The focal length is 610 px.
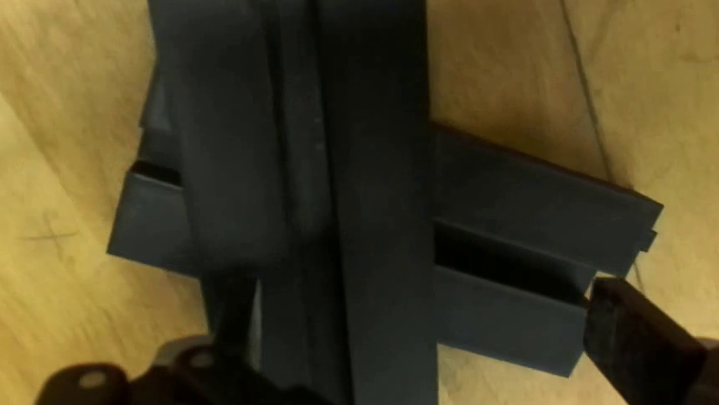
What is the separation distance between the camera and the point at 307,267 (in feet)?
0.521

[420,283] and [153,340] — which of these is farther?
[153,340]

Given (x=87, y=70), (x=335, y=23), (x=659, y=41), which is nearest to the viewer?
(x=335, y=23)

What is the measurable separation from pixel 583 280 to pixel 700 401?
0.100m

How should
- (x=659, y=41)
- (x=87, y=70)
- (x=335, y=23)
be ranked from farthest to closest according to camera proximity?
1. (x=659, y=41)
2. (x=87, y=70)
3. (x=335, y=23)

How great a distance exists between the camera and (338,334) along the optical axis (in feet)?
0.551

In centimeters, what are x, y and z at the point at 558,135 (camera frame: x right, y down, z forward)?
(5.9, -2.0, 18.9)

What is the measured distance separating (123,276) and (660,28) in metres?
0.173

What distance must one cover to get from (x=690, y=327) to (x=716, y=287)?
1.6 centimetres

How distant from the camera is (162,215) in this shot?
0.532ft

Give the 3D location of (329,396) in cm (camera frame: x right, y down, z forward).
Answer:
(-0.9, 5.4, 17.2)

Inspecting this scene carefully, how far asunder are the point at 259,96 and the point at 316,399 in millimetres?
74

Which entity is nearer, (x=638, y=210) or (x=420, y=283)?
(x=420, y=283)

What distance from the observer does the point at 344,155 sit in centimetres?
15.0

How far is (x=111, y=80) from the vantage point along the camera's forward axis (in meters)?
0.163

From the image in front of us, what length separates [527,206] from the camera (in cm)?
18.3

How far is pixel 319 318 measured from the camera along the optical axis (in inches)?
6.49

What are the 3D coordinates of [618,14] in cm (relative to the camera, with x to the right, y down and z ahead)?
(7.2, -5.2, 18.0)

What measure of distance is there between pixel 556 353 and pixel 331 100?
113 mm

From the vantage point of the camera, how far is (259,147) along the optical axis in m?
0.145

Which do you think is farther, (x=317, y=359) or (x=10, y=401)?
(x=10, y=401)

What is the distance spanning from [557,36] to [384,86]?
0.205 feet

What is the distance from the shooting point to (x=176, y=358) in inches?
4.36
